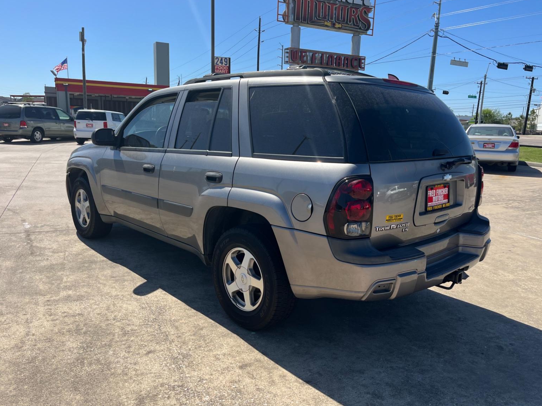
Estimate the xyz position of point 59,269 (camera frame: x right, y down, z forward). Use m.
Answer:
(-2.20, 0.70, 4.58)

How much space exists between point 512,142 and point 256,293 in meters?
12.4

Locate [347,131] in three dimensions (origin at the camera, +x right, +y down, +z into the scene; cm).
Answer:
(49, -46, 280)

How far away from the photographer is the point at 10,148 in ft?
61.2

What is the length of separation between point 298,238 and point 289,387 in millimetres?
927

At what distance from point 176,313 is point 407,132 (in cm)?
234

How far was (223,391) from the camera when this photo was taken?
8.68 ft

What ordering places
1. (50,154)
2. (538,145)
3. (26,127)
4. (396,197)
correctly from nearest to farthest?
(396,197) < (50,154) < (26,127) < (538,145)

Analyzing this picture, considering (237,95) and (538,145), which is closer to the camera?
(237,95)

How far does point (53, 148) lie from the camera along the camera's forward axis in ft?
62.6

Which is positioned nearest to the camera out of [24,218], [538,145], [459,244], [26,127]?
[459,244]

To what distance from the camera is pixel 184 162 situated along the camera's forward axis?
387cm

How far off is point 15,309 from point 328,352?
8.49 feet

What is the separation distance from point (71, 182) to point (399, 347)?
188 inches

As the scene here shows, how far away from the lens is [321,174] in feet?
9.14

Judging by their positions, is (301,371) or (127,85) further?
(127,85)

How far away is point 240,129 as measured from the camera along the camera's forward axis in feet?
11.3

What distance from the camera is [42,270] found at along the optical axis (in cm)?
453

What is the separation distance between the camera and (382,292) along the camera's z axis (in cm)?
278

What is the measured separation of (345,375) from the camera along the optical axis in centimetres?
285

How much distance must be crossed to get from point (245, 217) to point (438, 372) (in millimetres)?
1796

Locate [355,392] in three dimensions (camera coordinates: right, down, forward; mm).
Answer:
(517, 1158, 2673)

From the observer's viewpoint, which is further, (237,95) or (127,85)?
(127,85)
